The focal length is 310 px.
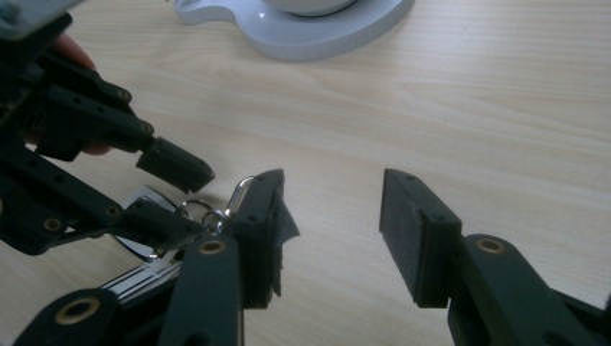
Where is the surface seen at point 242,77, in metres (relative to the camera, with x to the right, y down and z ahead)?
(-0.054, -0.083, 0.271)

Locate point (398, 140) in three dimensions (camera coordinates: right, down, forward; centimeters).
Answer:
(5.9, -2.1, 19.9)

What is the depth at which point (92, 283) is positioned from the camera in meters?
0.204

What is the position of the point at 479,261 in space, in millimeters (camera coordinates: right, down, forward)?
(36, 18, 64)

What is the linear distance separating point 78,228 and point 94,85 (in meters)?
0.076

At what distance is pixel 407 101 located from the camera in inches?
8.38

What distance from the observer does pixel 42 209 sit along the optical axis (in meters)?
0.122

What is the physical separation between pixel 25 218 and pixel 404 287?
0.537 feet

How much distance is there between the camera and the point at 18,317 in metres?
0.205

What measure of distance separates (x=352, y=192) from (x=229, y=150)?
3.87 inches

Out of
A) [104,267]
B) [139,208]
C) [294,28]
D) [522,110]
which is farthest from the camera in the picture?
[294,28]

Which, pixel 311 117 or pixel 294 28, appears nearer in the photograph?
pixel 311 117

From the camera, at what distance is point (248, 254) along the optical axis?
7.2 cm

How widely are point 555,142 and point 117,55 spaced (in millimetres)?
407

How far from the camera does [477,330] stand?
0.063m

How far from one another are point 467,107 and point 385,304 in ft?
0.434

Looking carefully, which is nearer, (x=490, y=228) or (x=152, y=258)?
(x=490, y=228)

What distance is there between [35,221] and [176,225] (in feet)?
0.192

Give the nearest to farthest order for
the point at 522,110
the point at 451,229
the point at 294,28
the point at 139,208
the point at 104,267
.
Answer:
1. the point at 451,229
2. the point at 139,208
3. the point at 522,110
4. the point at 104,267
5. the point at 294,28

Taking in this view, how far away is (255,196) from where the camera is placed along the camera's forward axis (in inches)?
3.32

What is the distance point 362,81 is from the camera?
9.16 inches

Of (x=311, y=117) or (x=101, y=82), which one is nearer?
(x=101, y=82)

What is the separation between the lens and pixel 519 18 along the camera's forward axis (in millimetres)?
225
